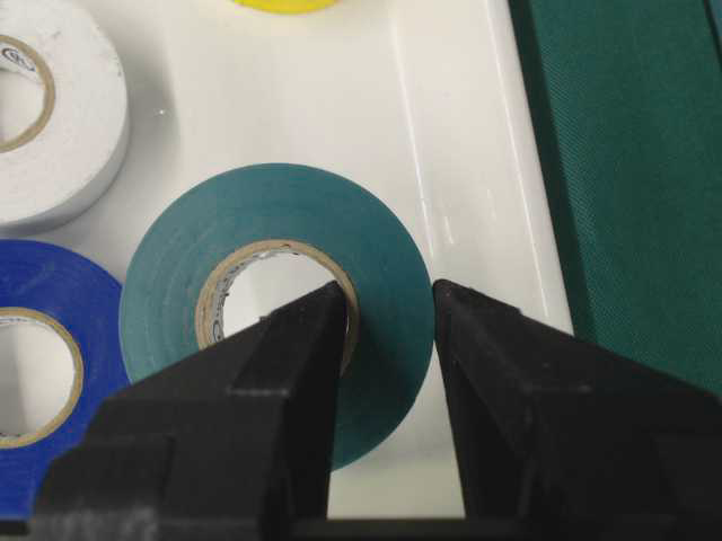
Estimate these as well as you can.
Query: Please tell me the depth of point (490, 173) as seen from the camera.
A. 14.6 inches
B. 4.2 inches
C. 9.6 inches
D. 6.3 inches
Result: C. 9.6 inches
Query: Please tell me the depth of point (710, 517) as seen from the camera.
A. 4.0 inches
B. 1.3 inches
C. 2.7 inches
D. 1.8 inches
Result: C. 2.7 inches
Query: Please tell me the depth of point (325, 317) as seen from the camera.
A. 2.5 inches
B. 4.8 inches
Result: B. 4.8 inches
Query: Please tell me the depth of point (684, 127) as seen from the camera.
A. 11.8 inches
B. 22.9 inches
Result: A. 11.8 inches
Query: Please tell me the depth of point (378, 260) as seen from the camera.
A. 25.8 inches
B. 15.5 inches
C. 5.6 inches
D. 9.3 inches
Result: C. 5.6 inches
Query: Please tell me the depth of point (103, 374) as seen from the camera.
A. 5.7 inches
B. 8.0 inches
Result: B. 8.0 inches
